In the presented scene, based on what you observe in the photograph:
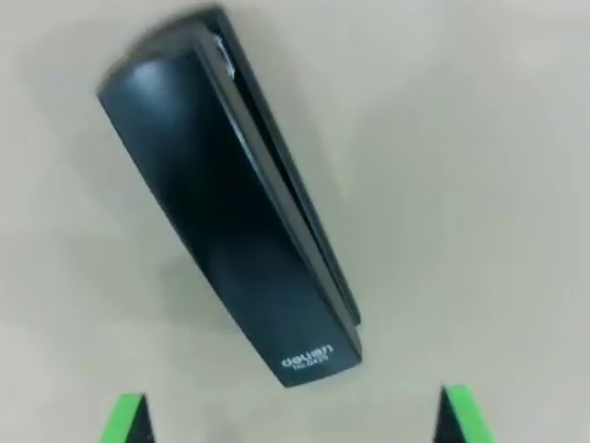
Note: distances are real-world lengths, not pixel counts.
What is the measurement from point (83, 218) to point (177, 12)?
0.259 ft

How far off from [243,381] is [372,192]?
0.093m

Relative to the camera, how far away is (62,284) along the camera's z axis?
0.190 metres

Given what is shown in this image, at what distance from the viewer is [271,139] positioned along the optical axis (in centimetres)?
16.5

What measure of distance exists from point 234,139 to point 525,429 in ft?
0.643

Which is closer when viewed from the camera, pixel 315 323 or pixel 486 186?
pixel 315 323

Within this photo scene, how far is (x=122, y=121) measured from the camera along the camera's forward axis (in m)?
0.116

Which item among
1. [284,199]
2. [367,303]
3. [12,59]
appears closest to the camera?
[284,199]

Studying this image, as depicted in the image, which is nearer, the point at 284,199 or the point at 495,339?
the point at 284,199

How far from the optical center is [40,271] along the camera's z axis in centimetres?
18.8

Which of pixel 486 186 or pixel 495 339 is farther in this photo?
pixel 495 339

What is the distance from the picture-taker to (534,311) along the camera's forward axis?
19.6cm

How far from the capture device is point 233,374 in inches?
8.10

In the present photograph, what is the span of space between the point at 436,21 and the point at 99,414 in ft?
0.678

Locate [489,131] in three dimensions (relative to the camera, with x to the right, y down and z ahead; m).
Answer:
(0.065, -0.031, 0.170)

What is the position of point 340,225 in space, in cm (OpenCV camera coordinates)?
(1.6, 0.1, 18.3)

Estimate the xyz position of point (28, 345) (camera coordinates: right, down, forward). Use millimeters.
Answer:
(-112, 51, 201)

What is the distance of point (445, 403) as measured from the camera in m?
0.131

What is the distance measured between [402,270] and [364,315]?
2.3 cm

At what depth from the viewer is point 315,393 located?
21.0 cm

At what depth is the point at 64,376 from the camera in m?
0.207

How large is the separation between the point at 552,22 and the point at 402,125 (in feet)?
0.209

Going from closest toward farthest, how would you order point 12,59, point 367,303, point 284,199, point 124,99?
point 124,99
point 284,199
point 12,59
point 367,303
